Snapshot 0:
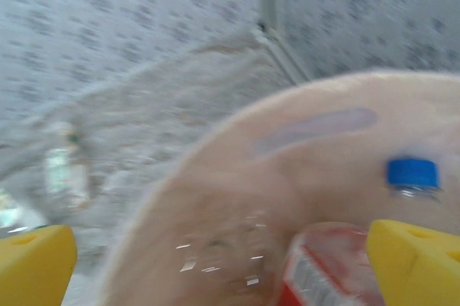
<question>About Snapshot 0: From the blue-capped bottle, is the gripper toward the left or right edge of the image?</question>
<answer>left</answer>
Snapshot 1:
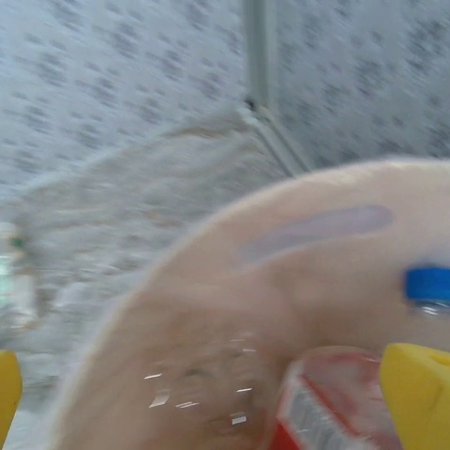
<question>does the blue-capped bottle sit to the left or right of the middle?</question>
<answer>right</answer>
